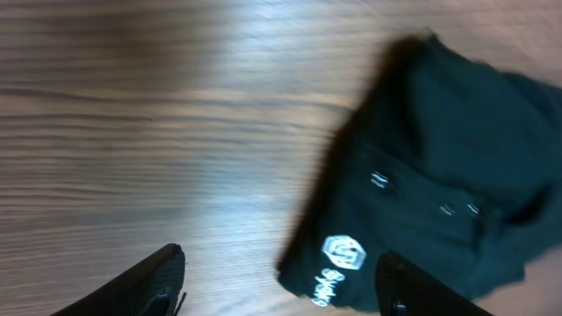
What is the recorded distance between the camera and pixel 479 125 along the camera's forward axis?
15.7 cm

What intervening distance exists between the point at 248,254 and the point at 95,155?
11.7 centimetres

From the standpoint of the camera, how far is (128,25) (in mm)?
131

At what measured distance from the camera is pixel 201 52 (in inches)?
5.62

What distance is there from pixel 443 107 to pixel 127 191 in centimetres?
18.3

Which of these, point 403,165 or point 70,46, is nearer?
point 70,46

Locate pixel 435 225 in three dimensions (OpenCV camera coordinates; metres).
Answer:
(0.095, 0.041, 0.176)

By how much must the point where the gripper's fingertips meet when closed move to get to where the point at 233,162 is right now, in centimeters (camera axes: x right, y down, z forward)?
(-2.9, -3.1, 7.7)

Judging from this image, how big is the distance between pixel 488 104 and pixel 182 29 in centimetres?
16.6

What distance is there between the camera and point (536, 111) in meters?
0.16

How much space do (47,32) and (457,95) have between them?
200 mm

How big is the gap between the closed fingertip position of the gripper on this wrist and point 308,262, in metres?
0.11

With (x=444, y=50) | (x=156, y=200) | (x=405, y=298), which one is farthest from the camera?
(x=156, y=200)

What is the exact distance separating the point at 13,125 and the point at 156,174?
0.227ft

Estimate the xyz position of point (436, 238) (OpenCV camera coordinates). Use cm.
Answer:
(9.9, 5.1, 18.0)

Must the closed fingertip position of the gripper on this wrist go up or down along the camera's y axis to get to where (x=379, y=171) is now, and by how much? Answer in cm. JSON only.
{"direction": "up", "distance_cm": 2.6}

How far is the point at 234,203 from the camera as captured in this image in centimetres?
18.5

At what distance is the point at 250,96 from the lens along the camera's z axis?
0.16m

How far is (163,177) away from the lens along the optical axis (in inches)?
6.56

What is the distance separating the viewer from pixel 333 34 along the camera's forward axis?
0.15 metres

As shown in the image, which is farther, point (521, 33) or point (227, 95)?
point (521, 33)

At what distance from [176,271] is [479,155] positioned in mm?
167

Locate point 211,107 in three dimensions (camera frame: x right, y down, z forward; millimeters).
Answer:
(-39, -28, 156)

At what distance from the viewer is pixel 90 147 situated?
0.15m

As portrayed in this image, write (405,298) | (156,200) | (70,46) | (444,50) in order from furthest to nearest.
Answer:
(156,200) > (444,50) > (70,46) > (405,298)

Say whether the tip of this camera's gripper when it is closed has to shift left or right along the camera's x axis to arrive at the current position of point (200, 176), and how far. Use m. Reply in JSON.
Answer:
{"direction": "left", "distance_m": 0.048}
